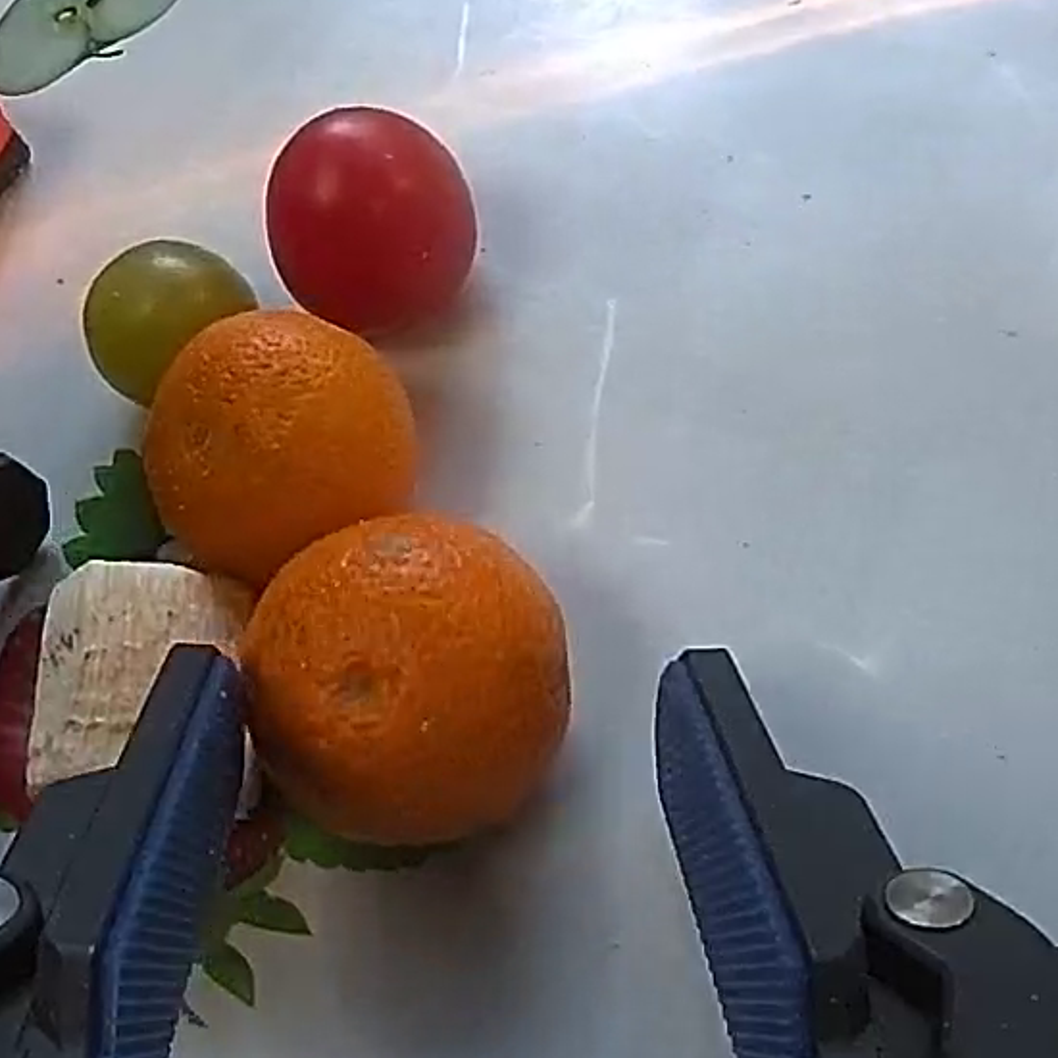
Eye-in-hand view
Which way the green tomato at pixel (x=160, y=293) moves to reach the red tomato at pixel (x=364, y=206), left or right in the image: right.
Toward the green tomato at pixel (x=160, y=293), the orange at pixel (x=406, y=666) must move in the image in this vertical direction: up.
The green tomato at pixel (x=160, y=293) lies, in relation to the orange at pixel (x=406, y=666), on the left side of it in the image.
